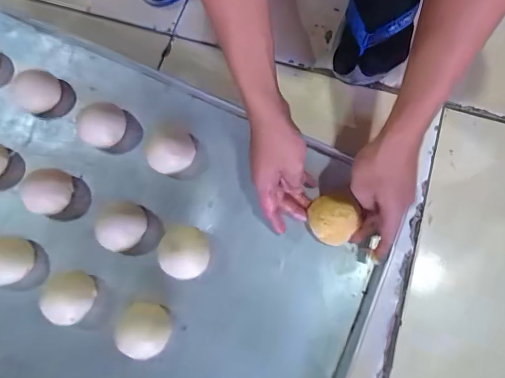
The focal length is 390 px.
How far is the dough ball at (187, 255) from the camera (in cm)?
46.3
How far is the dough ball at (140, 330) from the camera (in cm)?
44.2
